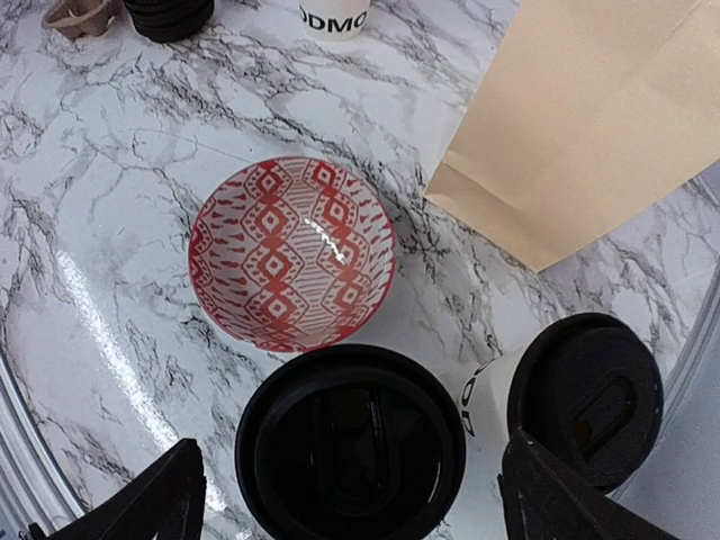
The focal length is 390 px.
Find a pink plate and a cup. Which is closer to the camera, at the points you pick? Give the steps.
Pink plate: at (294, 239), depth ~ 26.0 cm
Cup: at (329, 19), depth ~ 30.8 cm
Comparison: 26.0 < 30.8
Answer: pink plate
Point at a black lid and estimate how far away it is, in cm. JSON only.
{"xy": [351, 447], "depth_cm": 14.0}
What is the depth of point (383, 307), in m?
0.264
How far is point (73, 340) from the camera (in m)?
0.236
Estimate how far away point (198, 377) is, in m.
0.239
